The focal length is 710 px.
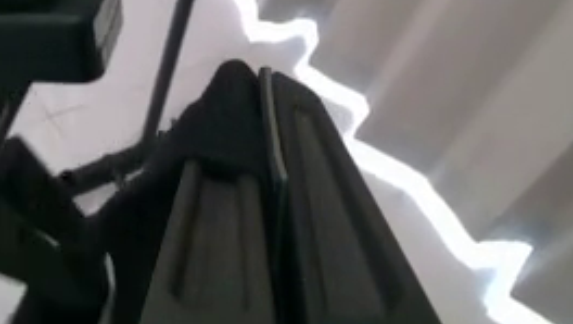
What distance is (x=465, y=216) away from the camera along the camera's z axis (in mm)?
1278

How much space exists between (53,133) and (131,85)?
0.187 m

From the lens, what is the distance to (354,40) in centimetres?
134.9

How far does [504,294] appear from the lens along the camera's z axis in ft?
4.114

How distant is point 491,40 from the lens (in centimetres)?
114.4

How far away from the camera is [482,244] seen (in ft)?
4.195

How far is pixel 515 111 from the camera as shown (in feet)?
3.783

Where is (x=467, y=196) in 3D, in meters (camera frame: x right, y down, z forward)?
(0.308, 0.057, 1.264)

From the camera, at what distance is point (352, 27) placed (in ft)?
4.394

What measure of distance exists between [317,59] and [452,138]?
317 mm

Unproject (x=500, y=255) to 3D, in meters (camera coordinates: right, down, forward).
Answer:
(0.364, 0.159, 1.277)

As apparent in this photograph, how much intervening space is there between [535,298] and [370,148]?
37.4 centimetres

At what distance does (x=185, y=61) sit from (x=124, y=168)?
303 mm

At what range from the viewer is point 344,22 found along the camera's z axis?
134.1 cm

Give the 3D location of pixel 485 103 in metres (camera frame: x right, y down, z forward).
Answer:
(0.320, -0.098, 1.189)

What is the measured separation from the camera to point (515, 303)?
1.242 metres
